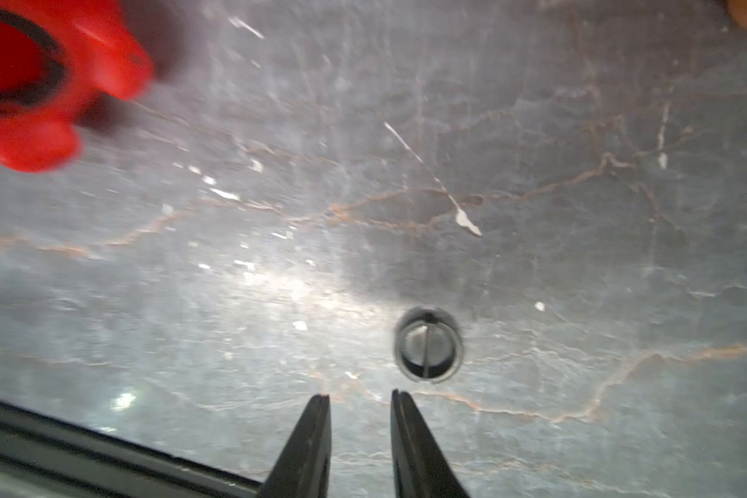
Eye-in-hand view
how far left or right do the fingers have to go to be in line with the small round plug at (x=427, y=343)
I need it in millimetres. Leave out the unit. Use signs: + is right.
36
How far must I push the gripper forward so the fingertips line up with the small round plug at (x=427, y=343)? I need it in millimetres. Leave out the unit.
53
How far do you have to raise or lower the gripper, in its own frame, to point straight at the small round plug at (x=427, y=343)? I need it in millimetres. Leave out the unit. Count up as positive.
-24
